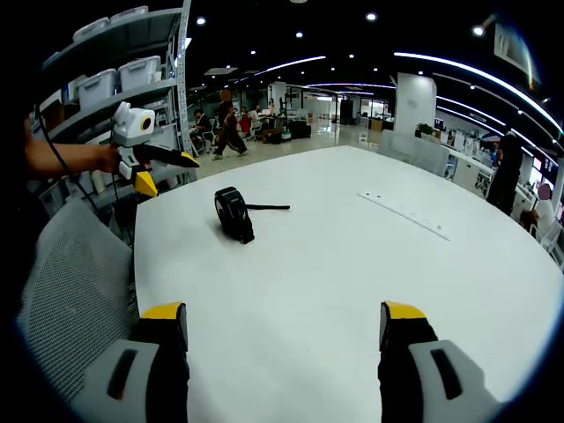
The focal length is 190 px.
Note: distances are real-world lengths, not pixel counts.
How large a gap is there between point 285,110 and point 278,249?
5550mm

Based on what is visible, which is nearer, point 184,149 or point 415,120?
point 184,149

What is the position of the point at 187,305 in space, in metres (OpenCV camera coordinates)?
(-0.144, 0.130, 0.224)

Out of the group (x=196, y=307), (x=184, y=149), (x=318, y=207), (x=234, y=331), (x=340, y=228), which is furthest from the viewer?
(x=184, y=149)

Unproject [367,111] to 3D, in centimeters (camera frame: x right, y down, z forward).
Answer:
(263.1, -335.6, 481.2)

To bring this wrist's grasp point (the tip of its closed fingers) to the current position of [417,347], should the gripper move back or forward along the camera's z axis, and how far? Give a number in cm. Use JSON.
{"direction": "back", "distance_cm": 8.7}

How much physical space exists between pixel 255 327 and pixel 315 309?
83 millimetres

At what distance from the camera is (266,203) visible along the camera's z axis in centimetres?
47.3

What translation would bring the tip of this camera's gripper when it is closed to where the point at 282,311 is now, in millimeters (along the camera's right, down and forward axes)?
(-8, 65, 101)

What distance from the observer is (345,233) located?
0.36 meters

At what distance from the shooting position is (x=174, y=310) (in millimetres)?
62

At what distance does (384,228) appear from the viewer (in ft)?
1.22

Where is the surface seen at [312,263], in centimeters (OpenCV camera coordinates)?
(4.5, 7.8, 29.8)

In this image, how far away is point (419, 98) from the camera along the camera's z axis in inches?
121.05

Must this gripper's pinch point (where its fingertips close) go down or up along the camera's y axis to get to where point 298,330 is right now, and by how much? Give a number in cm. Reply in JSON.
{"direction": "down", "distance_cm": 8.1}

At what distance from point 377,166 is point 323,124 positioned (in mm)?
5048

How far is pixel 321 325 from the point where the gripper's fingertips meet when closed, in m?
0.12

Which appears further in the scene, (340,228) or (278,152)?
(278,152)

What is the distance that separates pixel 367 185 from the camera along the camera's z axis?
1.858 feet

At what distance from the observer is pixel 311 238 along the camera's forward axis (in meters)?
0.35

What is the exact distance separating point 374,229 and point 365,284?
15.5 cm

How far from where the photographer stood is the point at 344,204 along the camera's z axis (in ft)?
1.51

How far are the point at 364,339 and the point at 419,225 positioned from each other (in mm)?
336

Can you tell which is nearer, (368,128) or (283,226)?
(283,226)

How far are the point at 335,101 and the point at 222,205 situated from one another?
6.11 m

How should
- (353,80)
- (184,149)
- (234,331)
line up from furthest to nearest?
(353,80)
(184,149)
(234,331)

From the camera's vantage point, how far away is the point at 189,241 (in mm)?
349
